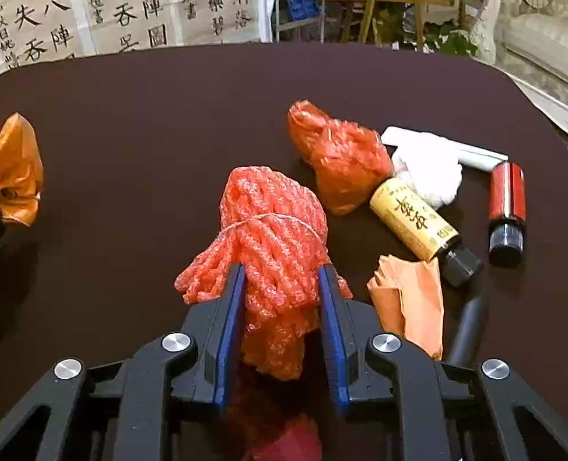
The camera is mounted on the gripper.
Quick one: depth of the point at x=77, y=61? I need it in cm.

I'd say 40.2 centimeters.

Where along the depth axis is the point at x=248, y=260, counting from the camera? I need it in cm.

The camera is 11.7 centimeters from the point at x=248, y=260.

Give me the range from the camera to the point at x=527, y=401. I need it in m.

0.056 meters from the camera.

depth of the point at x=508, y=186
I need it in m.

0.182 meters from the camera.

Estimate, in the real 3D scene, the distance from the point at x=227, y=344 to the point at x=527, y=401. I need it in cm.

Estimated: 7.0 centimeters.

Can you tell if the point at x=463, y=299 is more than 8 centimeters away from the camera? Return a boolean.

true

